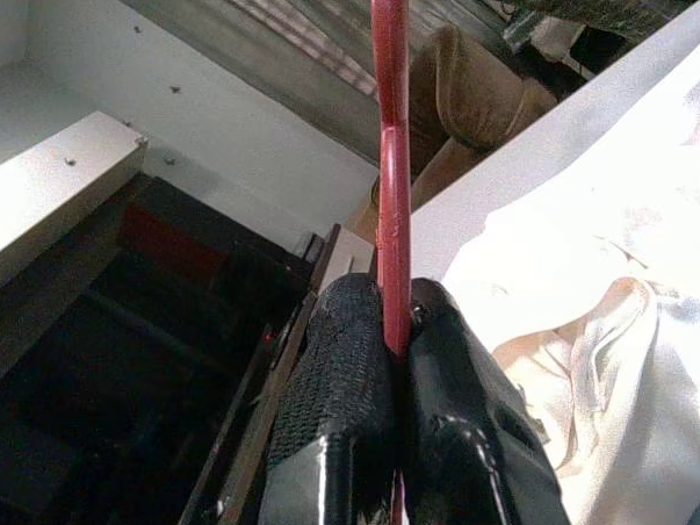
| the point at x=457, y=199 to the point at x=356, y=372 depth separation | 0.516 meters |
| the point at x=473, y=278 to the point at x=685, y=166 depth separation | 0.140 meters |
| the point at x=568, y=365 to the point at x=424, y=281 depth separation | 0.132 meters |
